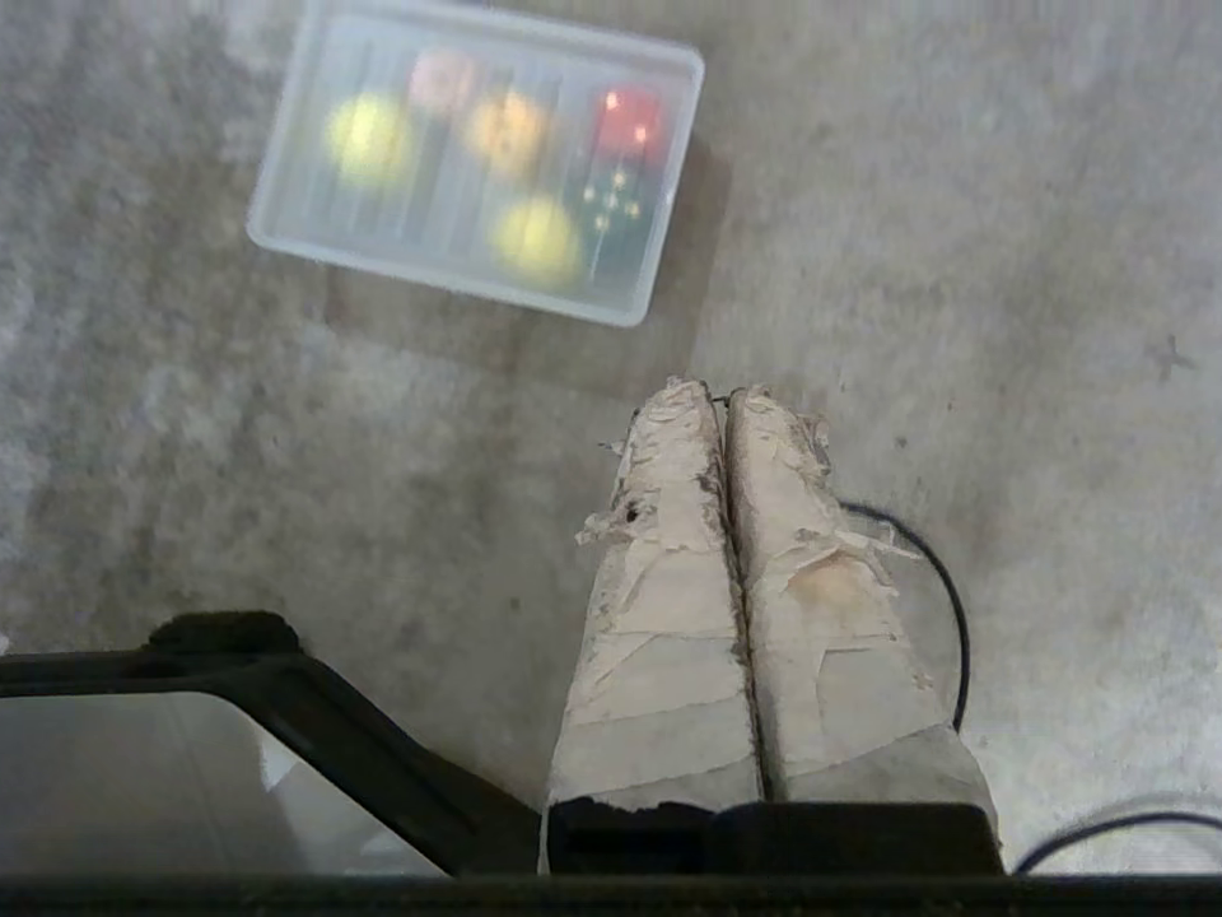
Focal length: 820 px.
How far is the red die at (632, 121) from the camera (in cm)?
53.1
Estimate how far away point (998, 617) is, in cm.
55.7
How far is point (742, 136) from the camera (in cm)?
58.1
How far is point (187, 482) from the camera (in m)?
0.607
